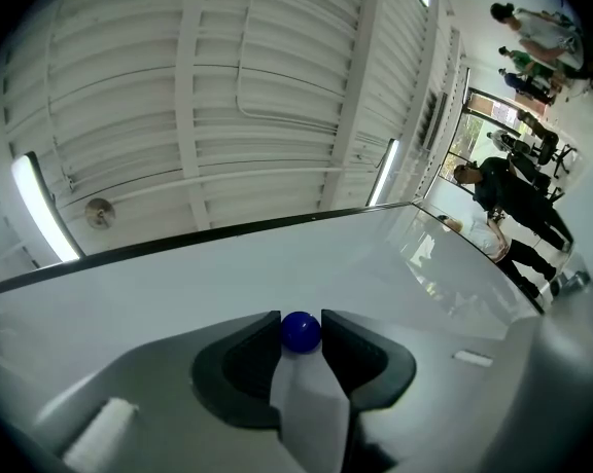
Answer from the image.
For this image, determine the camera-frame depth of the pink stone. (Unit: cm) can't see any pink stone
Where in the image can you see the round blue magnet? <301, 332>
